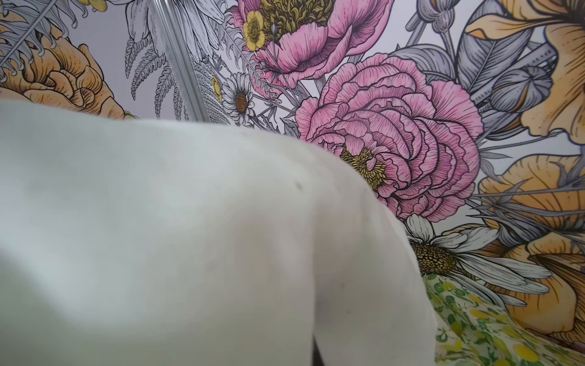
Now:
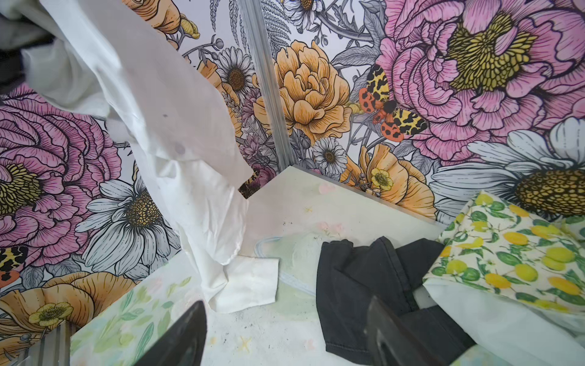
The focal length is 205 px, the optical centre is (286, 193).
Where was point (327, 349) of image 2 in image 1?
out of view
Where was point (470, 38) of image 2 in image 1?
[352, 157]
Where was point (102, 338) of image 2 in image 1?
out of view
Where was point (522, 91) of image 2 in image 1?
[386, 194]
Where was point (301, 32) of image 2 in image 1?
[238, 125]
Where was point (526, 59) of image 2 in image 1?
[384, 176]
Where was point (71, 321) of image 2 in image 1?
out of view
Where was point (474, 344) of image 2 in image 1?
out of view
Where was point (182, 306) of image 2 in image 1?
out of view
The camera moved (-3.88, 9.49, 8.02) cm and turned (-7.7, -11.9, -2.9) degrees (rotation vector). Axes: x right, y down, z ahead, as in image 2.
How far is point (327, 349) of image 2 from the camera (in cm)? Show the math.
In image 1: out of view, so can't triangulate
Estimated depth ~ 32.8 cm
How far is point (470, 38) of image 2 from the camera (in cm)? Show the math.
In image 1: (352, 157)
Lens distortion: small, but non-square pixels can throw off triangulation
Estimated depth ~ 29.4 cm
